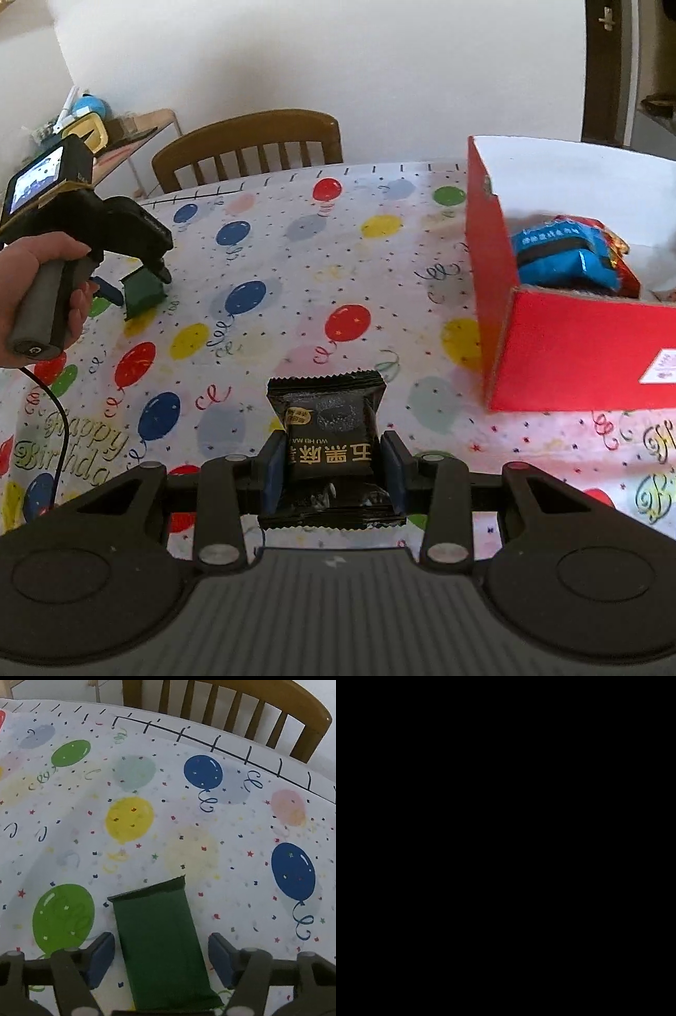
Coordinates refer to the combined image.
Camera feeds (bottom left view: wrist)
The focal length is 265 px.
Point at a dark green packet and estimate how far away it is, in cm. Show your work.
Position in the image: (160, 947)
Edge pixels: (125, 963), (199, 942)
Size in pixels = sqrt((199 - 125)^2 + (963 - 942)^2) = 77 px
True size ≈ 4.7 cm
Distance = focal length * true size / size in pixels = 265 * 4.7 / 77 = 16.2 cm
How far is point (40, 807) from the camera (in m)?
0.21
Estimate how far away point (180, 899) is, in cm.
17.2
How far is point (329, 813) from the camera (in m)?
0.23
